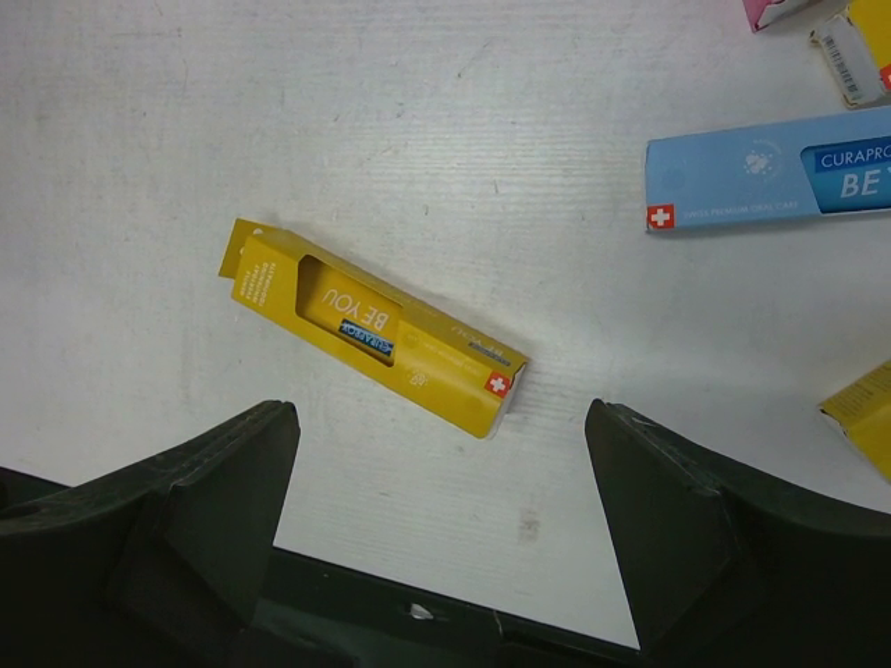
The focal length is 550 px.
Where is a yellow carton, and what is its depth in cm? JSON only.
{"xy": [443, 365], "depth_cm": 26.3}
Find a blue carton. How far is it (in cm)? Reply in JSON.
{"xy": [797, 170], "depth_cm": 20.5}
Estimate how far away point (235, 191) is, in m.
0.325
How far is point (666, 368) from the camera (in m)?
0.265
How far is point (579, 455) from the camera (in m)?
0.286
